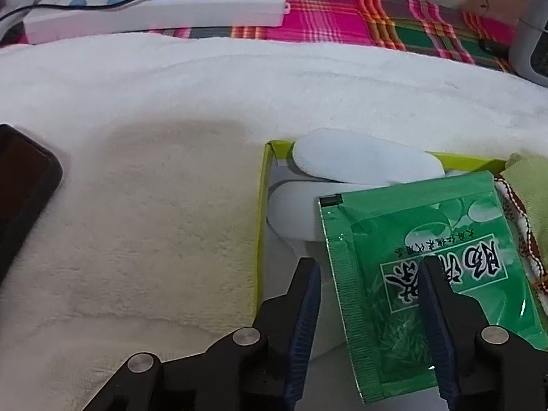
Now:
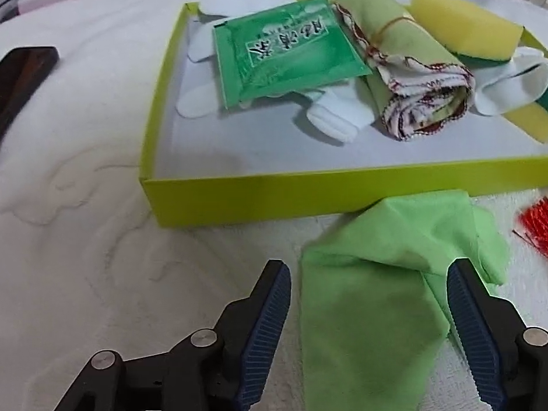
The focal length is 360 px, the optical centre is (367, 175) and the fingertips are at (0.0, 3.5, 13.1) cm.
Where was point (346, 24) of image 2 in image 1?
[519, 229]
